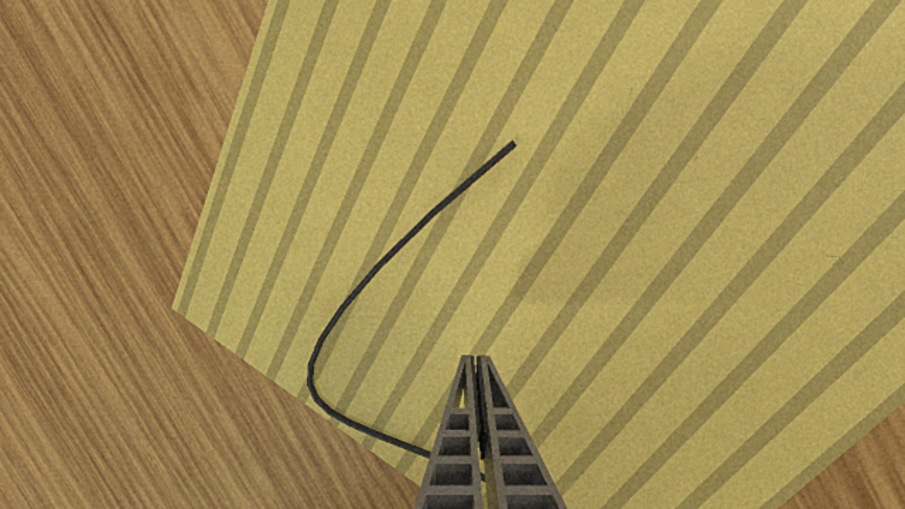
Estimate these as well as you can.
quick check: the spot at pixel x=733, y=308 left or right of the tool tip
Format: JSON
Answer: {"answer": "right"}
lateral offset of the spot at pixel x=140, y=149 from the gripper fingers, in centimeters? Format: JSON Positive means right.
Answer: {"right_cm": -17.3}
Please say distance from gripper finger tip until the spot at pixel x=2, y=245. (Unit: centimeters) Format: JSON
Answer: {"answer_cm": 32.4}
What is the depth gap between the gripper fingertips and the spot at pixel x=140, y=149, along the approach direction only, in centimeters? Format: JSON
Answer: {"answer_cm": 10.4}
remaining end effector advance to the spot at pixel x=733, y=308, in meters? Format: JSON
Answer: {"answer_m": 0.017}
